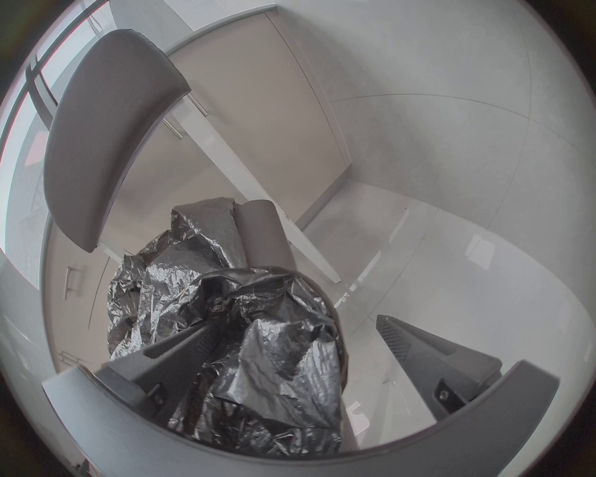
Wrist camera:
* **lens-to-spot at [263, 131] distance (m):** 0.404
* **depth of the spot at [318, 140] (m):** 0.515
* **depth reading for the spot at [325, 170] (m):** 0.598
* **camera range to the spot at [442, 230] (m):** 0.438
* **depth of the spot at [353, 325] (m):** 0.445
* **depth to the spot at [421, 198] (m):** 0.515
